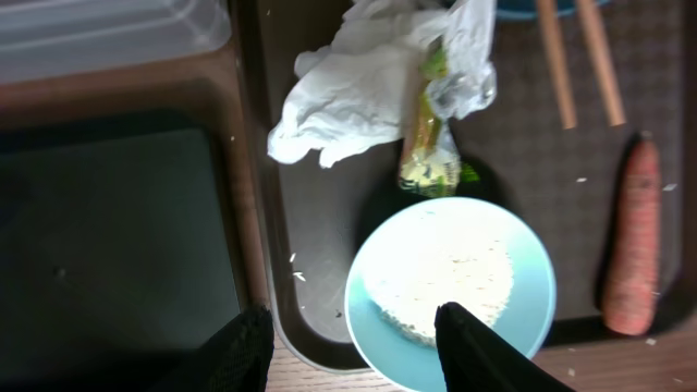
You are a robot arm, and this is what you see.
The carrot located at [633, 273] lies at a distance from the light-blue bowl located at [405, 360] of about 157mm.
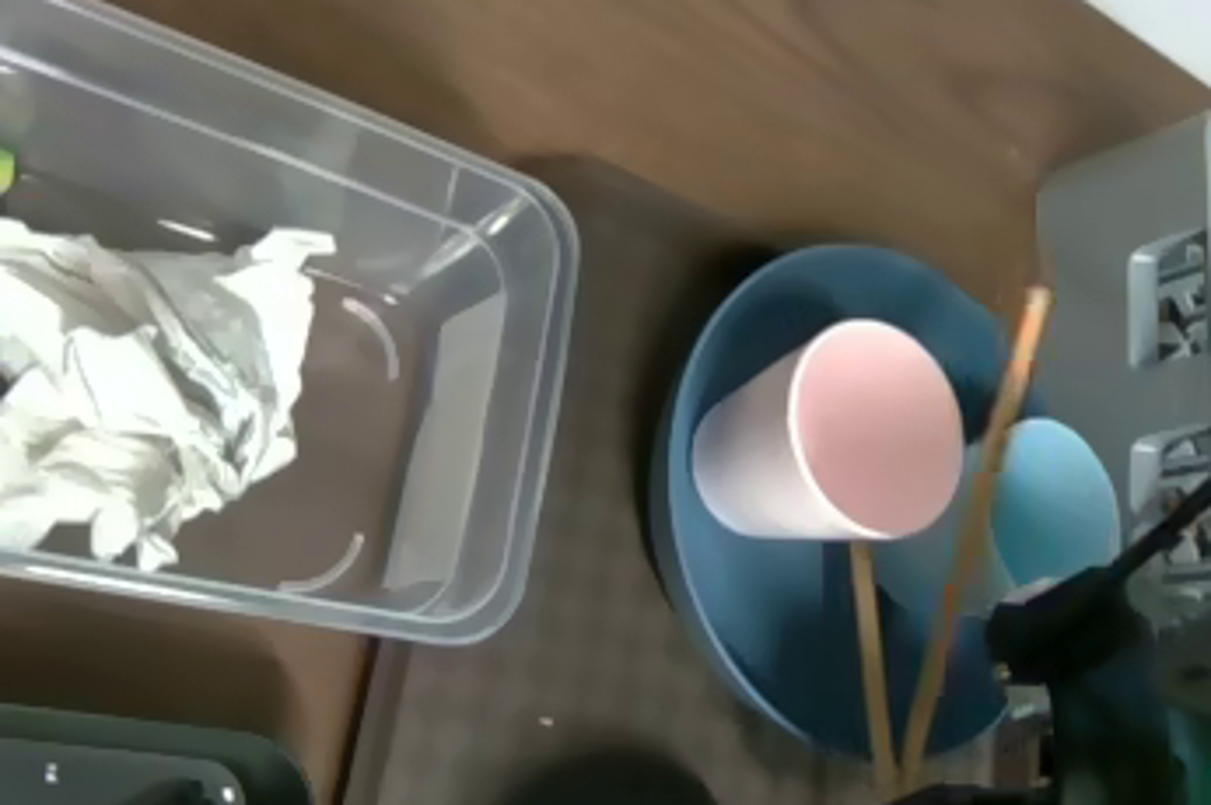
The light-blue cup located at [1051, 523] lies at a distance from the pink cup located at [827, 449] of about 125mm.
